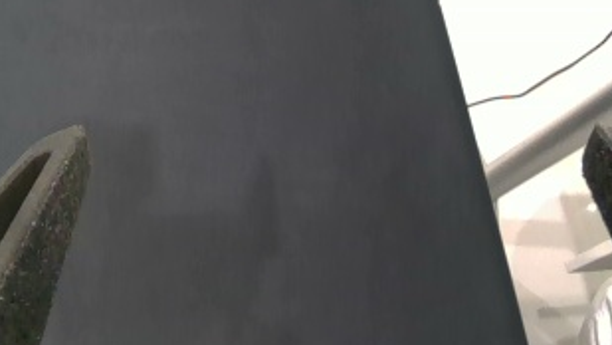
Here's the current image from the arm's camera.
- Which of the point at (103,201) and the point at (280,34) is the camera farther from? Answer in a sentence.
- Checking the point at (103,201) against the point at (280,34), the farther from the camera turns out to be the point at (280,34).
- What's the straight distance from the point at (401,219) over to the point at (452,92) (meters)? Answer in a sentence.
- The 3D distance between the point at (401,219) and the point at (452,92) comes to 0.112 m.
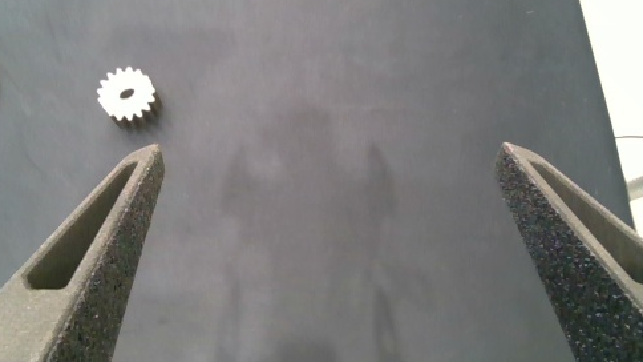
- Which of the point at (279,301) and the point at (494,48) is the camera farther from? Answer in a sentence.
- Checking the point at (279,301) against the point at (494,48), the farther from the camera turns out to be the point at (494,48).
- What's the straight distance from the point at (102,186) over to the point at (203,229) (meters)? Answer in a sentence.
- The 3D distance between the point at (102,186) and the point at (203,229) comes to 0.234 m.
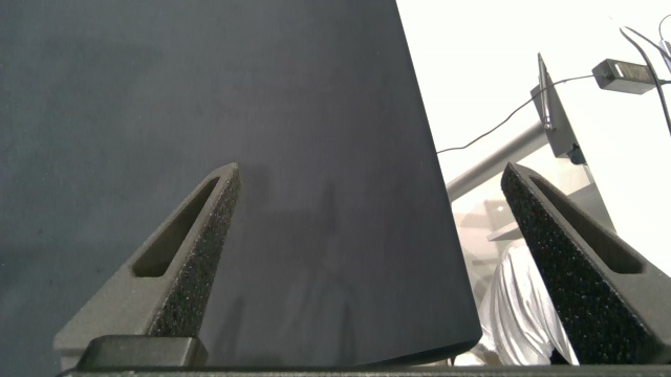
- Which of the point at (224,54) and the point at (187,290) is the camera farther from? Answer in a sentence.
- Checking the point at (224,54) against the point at (187,290), the farther from the camera turns out to be the point at (224,54).
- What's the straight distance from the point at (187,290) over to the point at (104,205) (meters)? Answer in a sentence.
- The 3D distance between the point at (187,290) and the point at (104,205) comes to 0.291 m.
